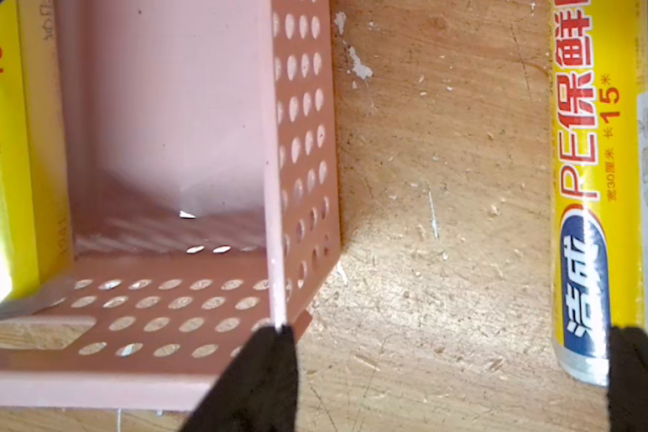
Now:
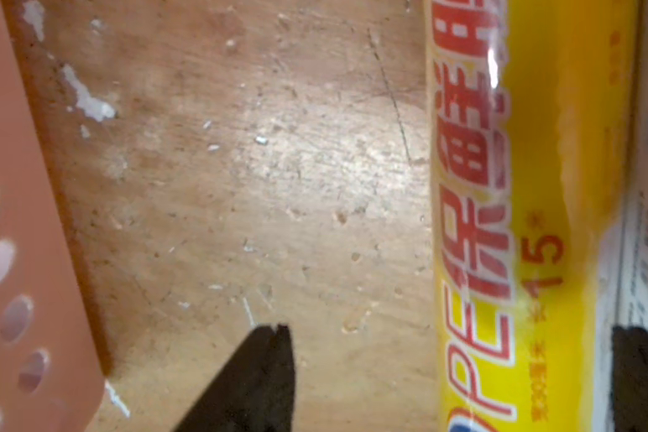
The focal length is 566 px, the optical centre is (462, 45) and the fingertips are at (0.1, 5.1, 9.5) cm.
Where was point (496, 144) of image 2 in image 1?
[586, 43]
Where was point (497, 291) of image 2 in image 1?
[588, 121]
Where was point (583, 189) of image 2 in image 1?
[628, 67]
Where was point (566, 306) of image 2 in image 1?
[623, 129]
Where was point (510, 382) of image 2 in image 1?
[596, 176]
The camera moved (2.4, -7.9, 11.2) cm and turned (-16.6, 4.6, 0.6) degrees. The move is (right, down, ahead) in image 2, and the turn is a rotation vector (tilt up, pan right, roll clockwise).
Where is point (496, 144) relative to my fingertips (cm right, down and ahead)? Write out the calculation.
Same point in image 1: (586, 43)
Lens distortion: small
With the camera's turn undone = (586, 43) rotated by (16.6, -4.6, -0.6) degrees = (542, -126)
Shift in y = -126 − 144 = -270 px
Pixels from centre = -126 − 45 = -171 px
Depth = (focal length × move down − pixels from centre × move ahead) ÷ shift = (566 × (-7.9) − (-171) × 11.2) ÷ (-270) = (-4471.4 − (-1915.2)) ÷ (-270) = -2556.2 ÷ (-270) = 9.5 cm
Right of the camera ≈ 0.6 cm
Down from the camera ≈ 1.5 cm
Offset = (right, down, depth) − fingertips = (0.6, 1.5, 9.5) − (0.1, 5.1, 9.5) = (0.5, -3.6, 0.0) cm
Would closing now pinch that exact spot? no
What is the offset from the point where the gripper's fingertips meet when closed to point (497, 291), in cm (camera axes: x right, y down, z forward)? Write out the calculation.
Same point in image 1: (588, 121)
Lens distortion: small
With the camera's turn undone = (588, 121) rotated by (16.6, -4.6, -0.6) degrees = (541, -45)
Shift in y = -45 − 291 = -336 px
Pixels from centre = -45 − 45 = -90 px
Depth = (focal length × move down − pixels from centre × move ahead) ÷ shift = (566 × (-7.9) − (-90) × 11.2) ÷ (-336) = (-4471.4 − (-1008)) ÷ (-336) = -3463.4 ÷ (-336) = 10.3 cm
Right of the camera ≈ 0.6 cm
Down from the camera ≈ 4.2 cm
Offset = (right, down, depth) − fingertips = (0.6, 4.2, 10.3) − (0.1, 5.1, 9.5) = (0.5, -0.9, 0.8) cm
Would closing now pinch that exact spot? maybe
